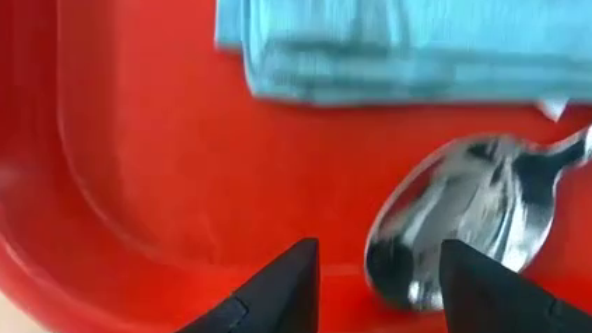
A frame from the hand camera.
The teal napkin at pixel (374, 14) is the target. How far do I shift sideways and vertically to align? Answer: left by 0 centimeters, up by 6 centimeters
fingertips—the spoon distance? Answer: approximately 3 centimeters
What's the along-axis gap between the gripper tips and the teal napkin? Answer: approximately 3 centimeters
